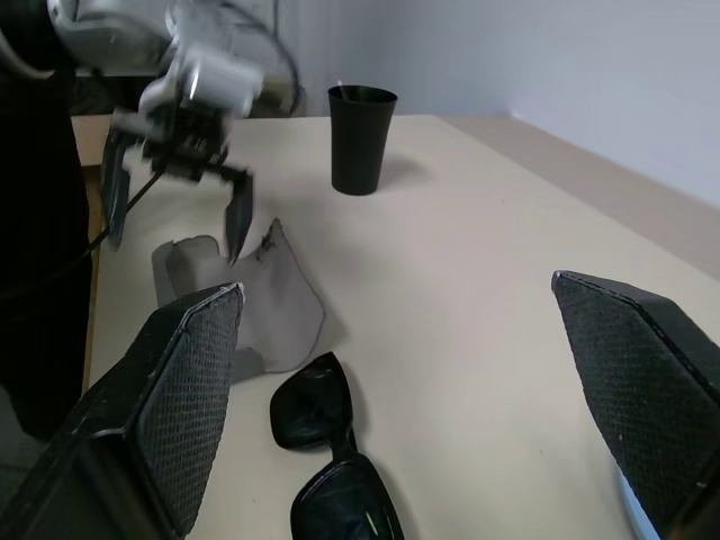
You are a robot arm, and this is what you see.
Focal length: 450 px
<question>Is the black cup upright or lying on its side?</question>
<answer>It's upright.</answer>
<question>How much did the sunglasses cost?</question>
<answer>I can't tell their price from the photo.</answer>
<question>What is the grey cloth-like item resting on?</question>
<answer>The pale tabletop.</answer>
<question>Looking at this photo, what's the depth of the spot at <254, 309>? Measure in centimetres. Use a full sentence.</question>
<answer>The distance between the lens and the spot at <254, 309> is 36.4 cm.</answer>
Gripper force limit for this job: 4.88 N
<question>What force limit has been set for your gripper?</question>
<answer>4.88 N</answer>
